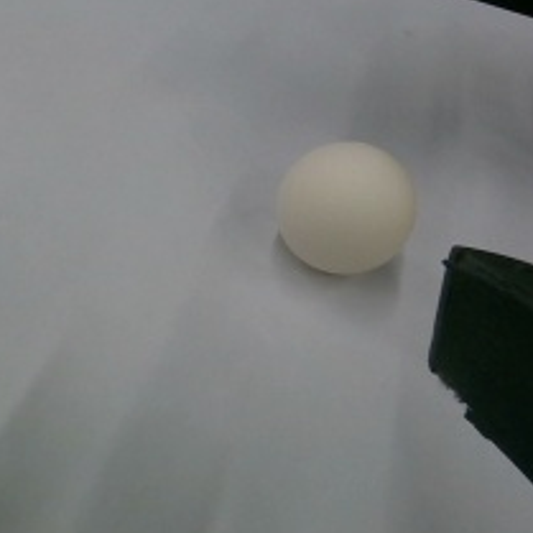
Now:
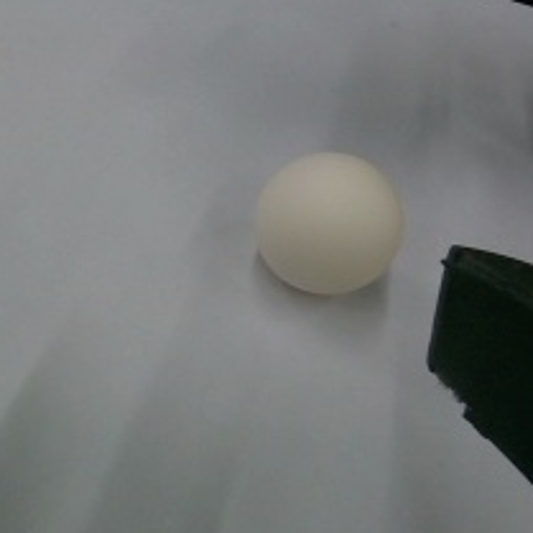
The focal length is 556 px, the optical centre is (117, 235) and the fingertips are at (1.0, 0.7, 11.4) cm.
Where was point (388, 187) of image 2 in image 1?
[404, 174]
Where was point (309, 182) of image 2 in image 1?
[328, 170]
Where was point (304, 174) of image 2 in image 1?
[323, 163]
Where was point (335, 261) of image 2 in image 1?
[352, 240]
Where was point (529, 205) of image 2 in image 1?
out of view
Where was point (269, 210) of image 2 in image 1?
[289, 195]
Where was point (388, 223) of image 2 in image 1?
[404, 207]
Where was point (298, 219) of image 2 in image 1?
[318, 200]
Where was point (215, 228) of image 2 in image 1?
[234, 216]
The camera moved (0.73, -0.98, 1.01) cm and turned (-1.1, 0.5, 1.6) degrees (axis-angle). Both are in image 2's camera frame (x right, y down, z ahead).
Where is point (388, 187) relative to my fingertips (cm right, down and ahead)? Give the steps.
Same point in image 1: (404, 174)
Lens distortion: small
Corrected for the turn = (404, 174) rotated by (1.1, -0.5, -1.6) degrees = (397, 156)
Parallax in y = 156 - 187 = -31 px
Pixels from centre = 156 - 235 = -79 px
Depth = (focal length * move down - pixels from centre * move ahead) / parallax = (556 * (-0.98) - (-79) * 1.01) / (-31) = (-544.88 - (-79.79)) / (-31) = -465.09 / (-31) = 15.0 cm
Right of the camera = (x - centre x) * depth / focal length = (388 - 117) * 15.0 / 556 = 7.3 cm
Down from the camera = (y - centre y) * depth / focal length = (187 - 235) * 15.0 / 556 = -1.3 cm
Offset = (right, down, depth) - fingertips = (7.3, -1.3, 15.0) - (1.0, 0.7, 11.4) = (6.3, -2.0, 3.6) cm
Would the fingertips close on that exact spot? no
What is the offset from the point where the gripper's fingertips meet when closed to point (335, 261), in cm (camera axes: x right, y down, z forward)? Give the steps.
Same point in image 1: (352, 240)
Lens distortion: small
Corrected for the turn = (352, 240) rotated by (1.1, -0.5, -1.6) degrees = (346, 223)
Parallax in y = 223 - 261 = -38 px
Pixels from centre = 223 - 235 = -12 px
Depth = (focal length * move down - pixels from centre * move ahead) / parallax = (556 * (-0.98) - (-12) * 1.01) / (-38) = (-544.88 - (-12.12)) / (-38) = -532.76 / (-38) = 14.0 cm
Right of the camera = (x - centre x) * depth / focal length = (335 - 117) * 14.0 / 556 = 5.5 cm
Down from the camera = (y - centre y) * depth / focal length = (261 - 235) * 14.0 / 556 = 0.7 cm
Offset = (right, down, depth) - fingertips = (5.5, 0.7, 14.0) - (1.0, 0.7, 11.4) = (4.5, 0.0, 2.6) cm
Would the fingertips close on that exact spot? no
